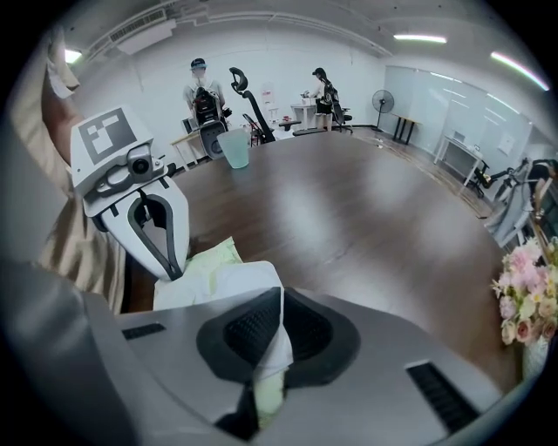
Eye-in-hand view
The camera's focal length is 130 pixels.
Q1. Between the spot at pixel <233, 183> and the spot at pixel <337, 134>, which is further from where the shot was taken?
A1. spot at pixel <337, 134>

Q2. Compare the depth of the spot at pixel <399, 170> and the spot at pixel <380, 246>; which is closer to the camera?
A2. spot at pixel <380, 246>

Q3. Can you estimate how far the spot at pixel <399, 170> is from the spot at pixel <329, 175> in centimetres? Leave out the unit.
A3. 22.4

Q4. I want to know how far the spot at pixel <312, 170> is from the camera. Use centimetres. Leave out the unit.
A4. 30.2

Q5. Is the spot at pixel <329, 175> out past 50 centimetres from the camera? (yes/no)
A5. no

